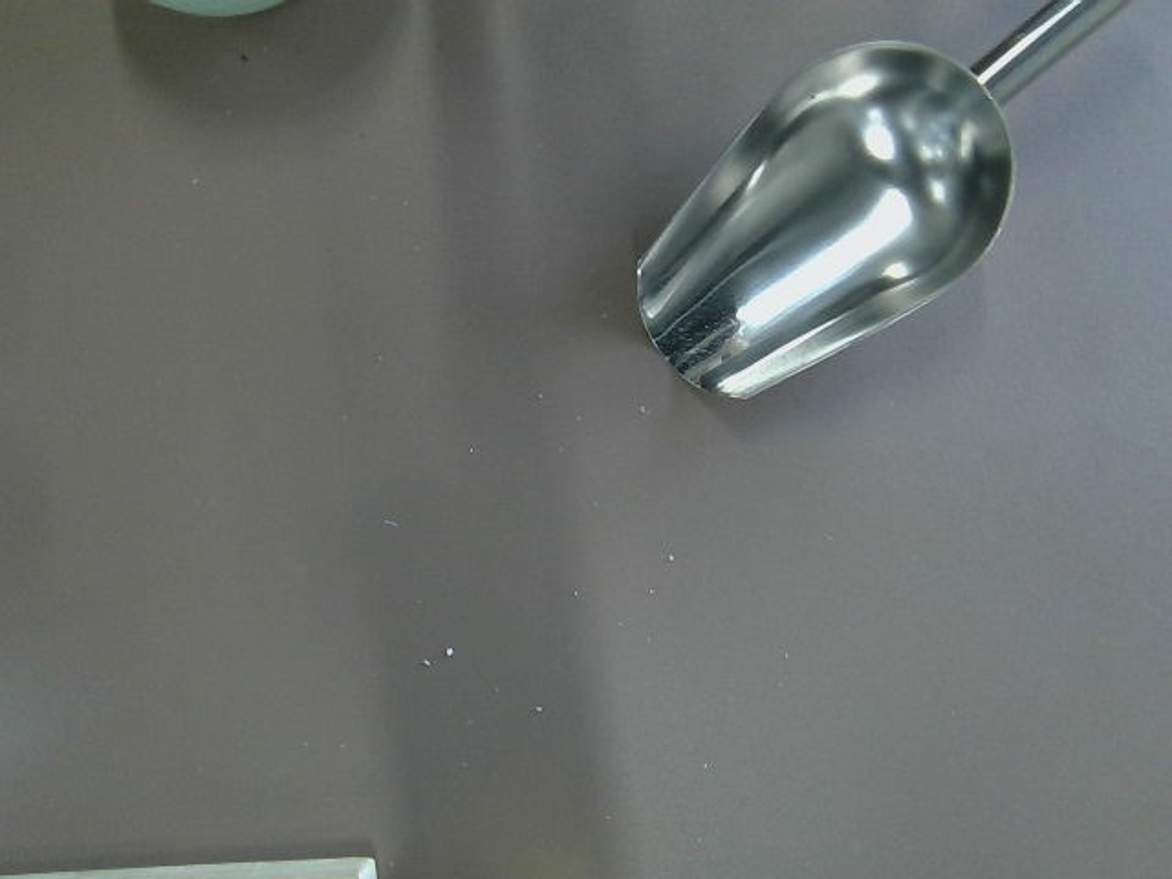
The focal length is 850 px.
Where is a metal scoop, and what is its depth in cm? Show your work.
Location: (824, 220)
Endpoints: (795, 81), (975, 261)
Size in the image = sqrt((975 - 795)**2 + (261 - 81)**2) = 255 px
Physical size ~ 9.4 cm
Depth = focal length * physical size / size in the image = 850 * 9.4 / 255 = 31.3 cm
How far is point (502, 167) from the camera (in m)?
0.36
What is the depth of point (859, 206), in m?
0.32
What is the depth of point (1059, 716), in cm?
33.8
